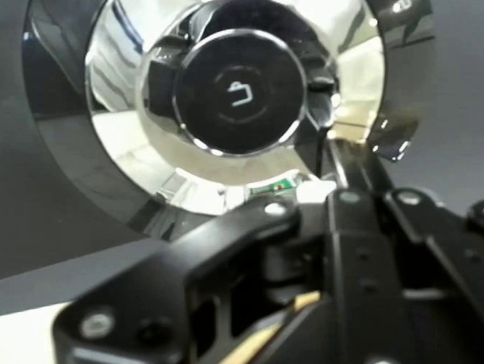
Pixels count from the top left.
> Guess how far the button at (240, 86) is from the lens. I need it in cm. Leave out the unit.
16.5
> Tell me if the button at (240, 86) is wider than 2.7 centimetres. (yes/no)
yes
